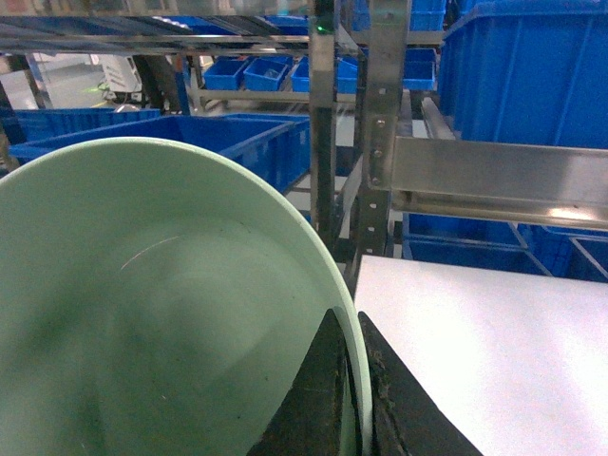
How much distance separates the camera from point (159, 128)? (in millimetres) I'd say 968 mm.
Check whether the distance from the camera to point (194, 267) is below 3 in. no
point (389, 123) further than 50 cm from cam yes
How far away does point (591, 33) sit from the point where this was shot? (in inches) The camera is 16.0 in from point (591, 33).
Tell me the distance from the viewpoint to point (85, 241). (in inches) Approximately 4.5 in.
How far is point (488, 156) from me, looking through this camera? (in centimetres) 47.7 cm, roughly.
